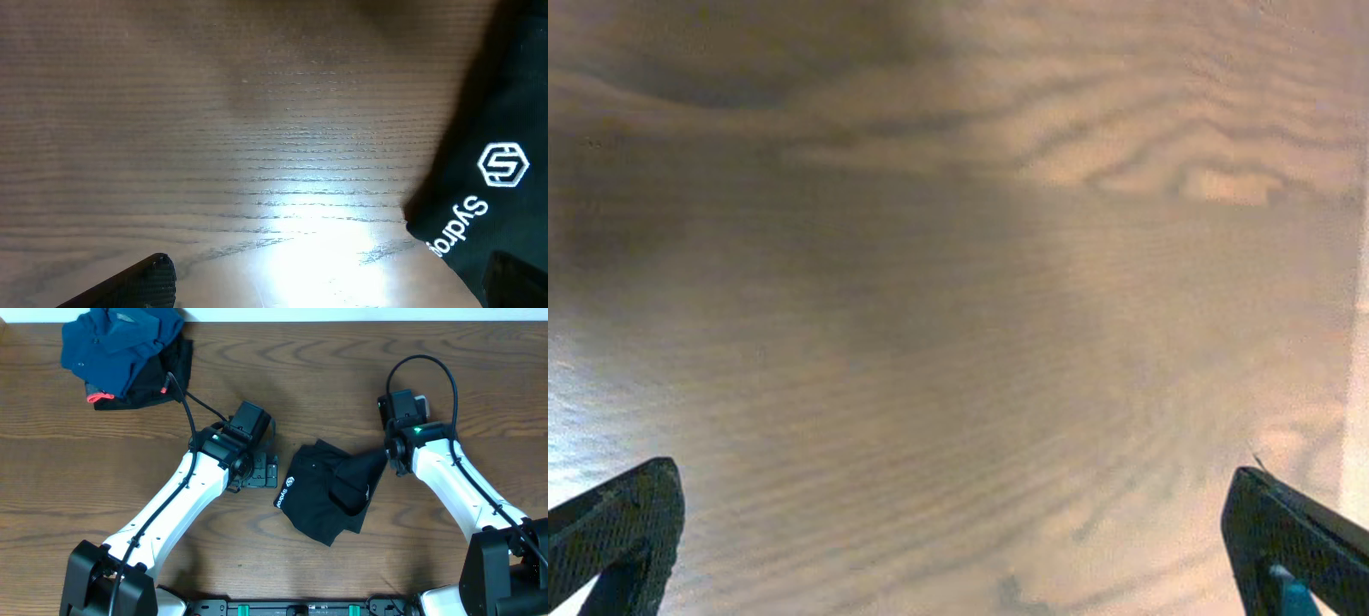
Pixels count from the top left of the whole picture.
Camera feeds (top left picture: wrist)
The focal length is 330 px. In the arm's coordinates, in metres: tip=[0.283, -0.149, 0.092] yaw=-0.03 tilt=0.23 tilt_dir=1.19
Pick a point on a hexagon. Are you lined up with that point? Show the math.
Hexagon: pixel (502, 165)
Where the gripper would land: (307, 170)
Gap right in the image ≈ 0.094 m
Gap up in the image ≈ 0.014 m
Image right, in the arm's axes = (cos(yaw), sin(yaw)) = (cos(-0.03), sin(-0.03)) = (1.000, -0.030)
Image up, in the arm's axes = (-sin(yaw), cos(yaw)) = (0.030, 1.000)
Move = gap right · image right + gap up · image up = 0.094 · (1.000, -0.030) + 0.014 · (0.030, 1.000) = (0.094, 0.011) m
Goal = tip + move = (0.283, -0.149) + (0.094, 0.011) = (0.377, -0.138) m
Length of the move = √(0.094² + 0.011²) = 0.095 m
Lined up (within 0.02 m)? 0.095 ≥ 0.02, so no
